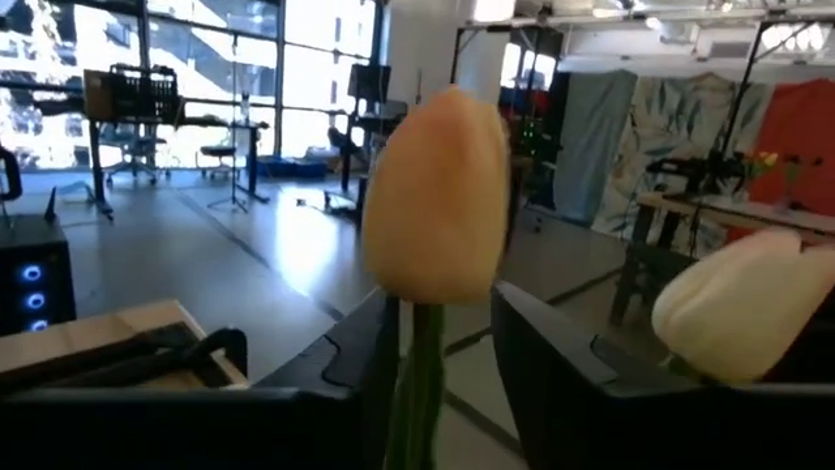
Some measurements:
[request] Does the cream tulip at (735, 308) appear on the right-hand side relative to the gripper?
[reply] yes
